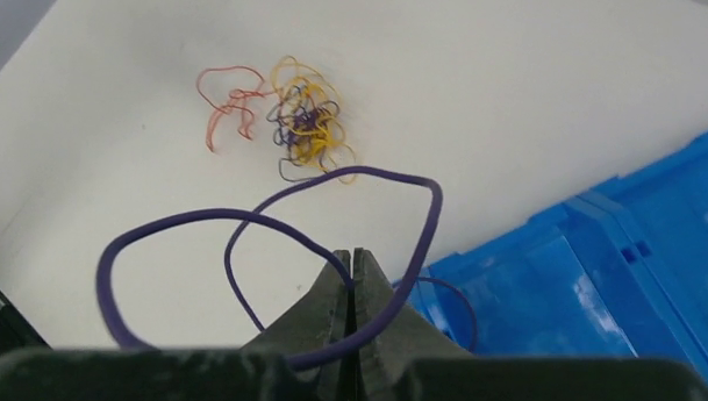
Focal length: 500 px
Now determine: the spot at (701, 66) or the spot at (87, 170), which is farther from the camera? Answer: The spot at (87, 170).
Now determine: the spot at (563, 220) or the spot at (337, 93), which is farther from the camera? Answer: The spot at (337, 93).
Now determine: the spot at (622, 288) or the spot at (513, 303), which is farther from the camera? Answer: The spot at (513, 303).
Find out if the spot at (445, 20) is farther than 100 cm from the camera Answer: No.
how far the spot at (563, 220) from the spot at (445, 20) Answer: 27.7 cm.
